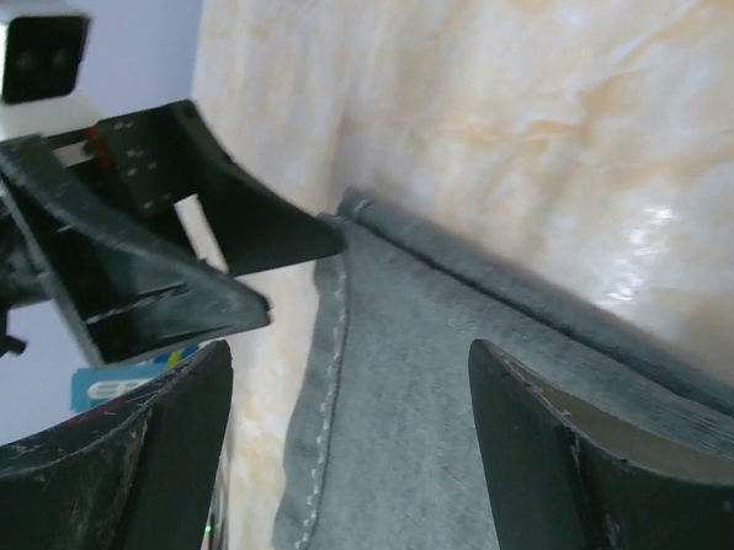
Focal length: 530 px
I want to know how far the point at (54, 329) is from the camera. (in inches) Format: JSON
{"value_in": 29.1}
How far is the point at (494, 290) from the point at (541, 26) (inches)? Format: JSON
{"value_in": 3.8}
Any idea how far the point at (235, 196) is from the point at (117, 229) (inches)? Format: JSON
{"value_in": 3.1}
What's the depth to the point at (117, 229) (inches)? Format: JSON
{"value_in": 8.5}
Has the point at (541, 26) got more than 20 inches of space between it and the camera? Format: JSON
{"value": false}
Please estimate how far the point at (277, 266) lies from the point at (230, 58). (in inches) Format: JSON
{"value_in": 11.4}
i need the depth for the point at (494, 290)
(in inches) Format: JSON
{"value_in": 8.1}
Estimate the distance from the camera to the point at (230, 58). (in inches) Format: JSON
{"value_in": 19.4}
